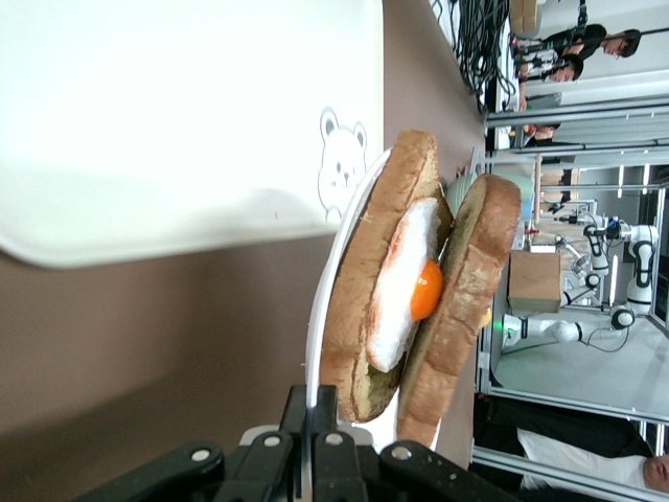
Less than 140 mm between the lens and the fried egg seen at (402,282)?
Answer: No.
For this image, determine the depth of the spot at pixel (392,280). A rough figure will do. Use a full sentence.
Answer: The spot at pixel (392,280) has a depth from the camera of 183 mm.
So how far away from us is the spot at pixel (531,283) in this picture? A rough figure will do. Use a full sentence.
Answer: The scene depth at the spot at pixel (531,283) is 2833 mm.
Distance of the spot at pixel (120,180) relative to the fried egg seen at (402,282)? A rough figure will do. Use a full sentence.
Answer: The real-world distance between the fried egg seen at (402,282) and the spot at pixel (120,180) is approximately 136 mm.
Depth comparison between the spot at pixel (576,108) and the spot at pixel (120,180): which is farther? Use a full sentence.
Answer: Of the pair the spot at pixel (576,108) and the spot at pixel (120,180), the one farther out is the spot at pixel (576,108).
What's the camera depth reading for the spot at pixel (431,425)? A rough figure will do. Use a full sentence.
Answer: The range from the camera to the spot at pixel (431,425) is 176 mm.
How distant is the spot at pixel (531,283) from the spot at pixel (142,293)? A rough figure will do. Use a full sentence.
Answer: Taking depth into account, the spot at pixel (142,293) and the spot at pixel (531,283) are 3016 mm apart.
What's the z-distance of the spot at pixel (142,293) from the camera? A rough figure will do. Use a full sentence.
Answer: Measured from the camera, the spot at pixel (142,293) is 198 mm away.
